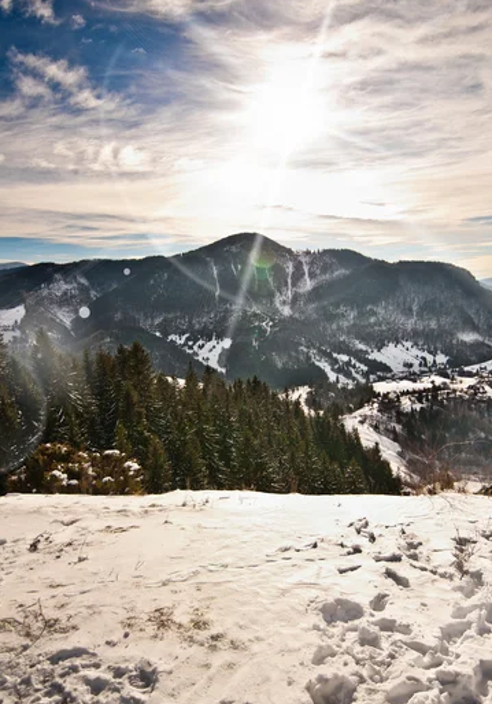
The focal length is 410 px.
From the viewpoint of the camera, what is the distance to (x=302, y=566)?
7.67 meters

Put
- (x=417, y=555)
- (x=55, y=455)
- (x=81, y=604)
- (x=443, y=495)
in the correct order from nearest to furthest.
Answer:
(x=81, y=604), (x=417, y=555), (x=443, y=495), (x=55, y=455)

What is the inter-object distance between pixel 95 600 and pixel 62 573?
1530 millimetres

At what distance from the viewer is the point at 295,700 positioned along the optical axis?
179 inches

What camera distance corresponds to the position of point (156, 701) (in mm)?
4564

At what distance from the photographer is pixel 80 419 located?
36446mm

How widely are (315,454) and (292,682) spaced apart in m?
52.9

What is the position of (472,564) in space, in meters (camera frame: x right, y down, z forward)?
(3.96, 3.76, 7.31)

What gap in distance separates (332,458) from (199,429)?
129 feet

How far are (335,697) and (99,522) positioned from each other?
24.9 ft

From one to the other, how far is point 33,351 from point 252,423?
28391mm

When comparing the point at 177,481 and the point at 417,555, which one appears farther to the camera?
the point at 177,481

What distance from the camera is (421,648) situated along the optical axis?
535cm

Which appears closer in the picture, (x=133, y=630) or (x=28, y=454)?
(x=133, y=630)

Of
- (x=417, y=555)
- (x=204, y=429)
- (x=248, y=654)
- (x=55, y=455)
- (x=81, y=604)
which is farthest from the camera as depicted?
(x=204, y=429)

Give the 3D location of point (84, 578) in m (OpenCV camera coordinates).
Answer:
(-2.92, 4.11, 7.45)

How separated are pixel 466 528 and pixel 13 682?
344 inches

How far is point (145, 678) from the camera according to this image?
16.2 feet

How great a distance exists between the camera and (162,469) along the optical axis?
103 feet

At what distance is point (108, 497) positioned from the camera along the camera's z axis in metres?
13.9

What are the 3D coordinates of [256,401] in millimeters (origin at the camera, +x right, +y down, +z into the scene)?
(1891, 9115, 73043)

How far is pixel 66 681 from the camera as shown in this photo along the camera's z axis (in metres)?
4.89
